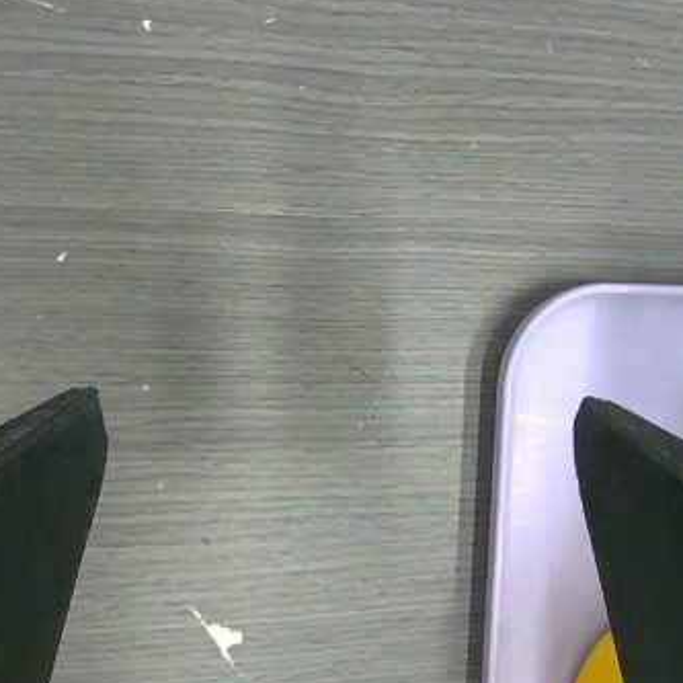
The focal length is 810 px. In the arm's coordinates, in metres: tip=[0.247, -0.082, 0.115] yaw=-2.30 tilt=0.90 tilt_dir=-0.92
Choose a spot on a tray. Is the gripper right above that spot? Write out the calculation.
Tray: at (651, 347)
Going straight down, the gripper lands at: (262, 369)
Gap right in the picture ≈ 0.134 m
Gap up in the picture ≈ 0.007 m
Picture right, in the arm's axes = (cos(yaw), sin(yaw)) = (cos(-2.30), sin(-2.30)) = (-0.666, -0.746)
Picture up, in the arm's axes = (-sin(yaw), cos(yaw)) = (0.746, -0.666)
Move = gap right · picture right + gap up · picture up = 0.134 · (-0.666, -0.746) + 0.007 · (0.746, -0.666) = (-0.084, -0.105) m
New position = tip + move = (0.247, -0.082) + (-0.084, -0.105) = (0.163, -0.187) m
Distance to move = √((-0.084)² + (-0.105)²) = 0.134 m
Lined up (within 0.02 m)? 0.134 ≥ 0.02, so no
